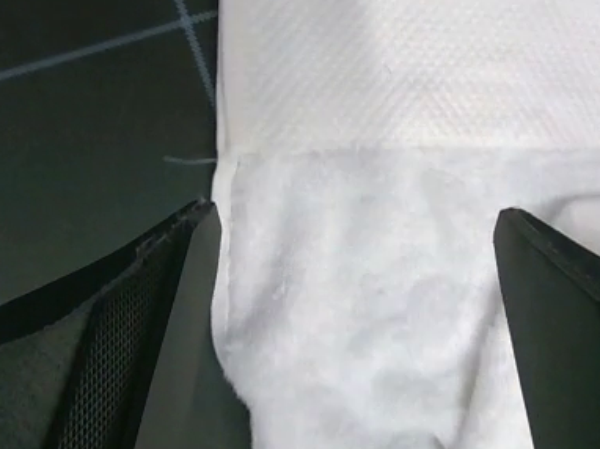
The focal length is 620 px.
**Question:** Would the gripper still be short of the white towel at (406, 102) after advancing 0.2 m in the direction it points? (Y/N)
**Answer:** N

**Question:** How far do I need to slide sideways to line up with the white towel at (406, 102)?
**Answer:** right 0.019 m

